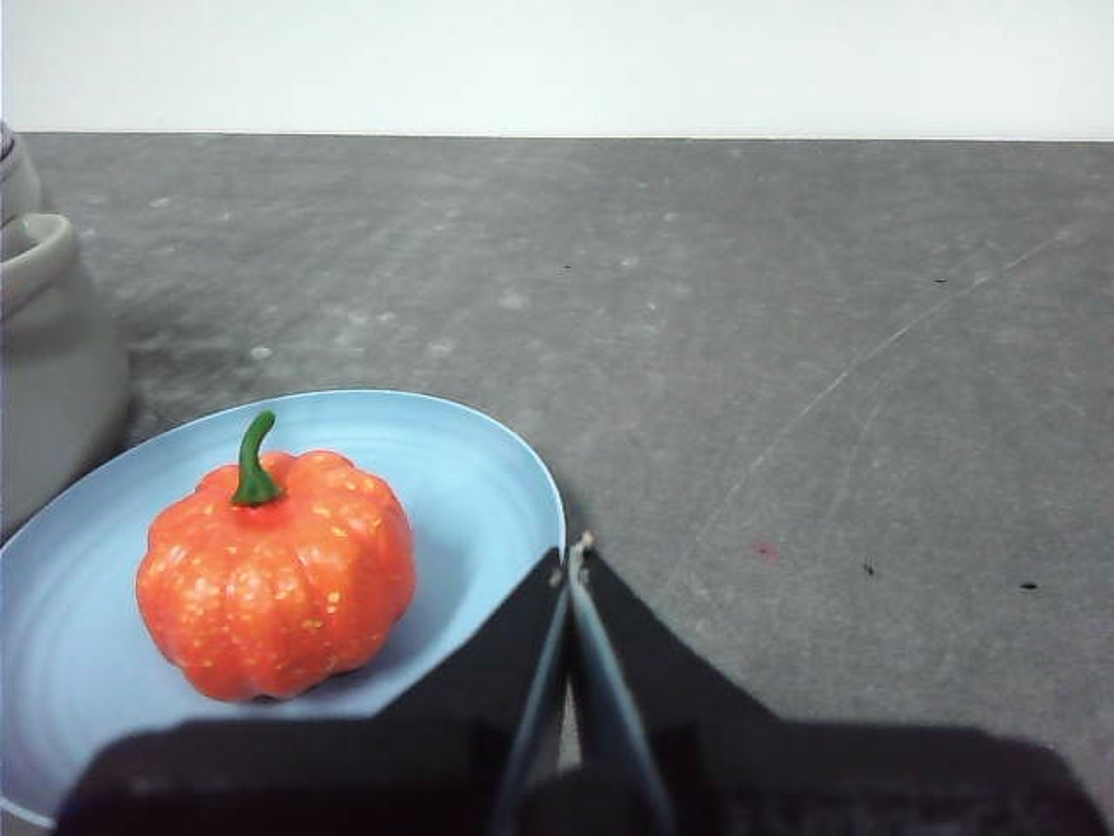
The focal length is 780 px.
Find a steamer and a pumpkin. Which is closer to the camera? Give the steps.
Steamer: at (49, 357), depth ≈ 28.7 cm
Pumpkin: at (277, 575), depth ≈ 22.3 cm
Compare the depths: 22.3 < 28.7
Answer: pumpkin
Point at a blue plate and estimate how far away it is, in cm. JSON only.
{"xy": [469, 481], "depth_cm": 32.6}
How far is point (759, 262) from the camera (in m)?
0.498
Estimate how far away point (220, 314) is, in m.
0.477
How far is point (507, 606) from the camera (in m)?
0.104
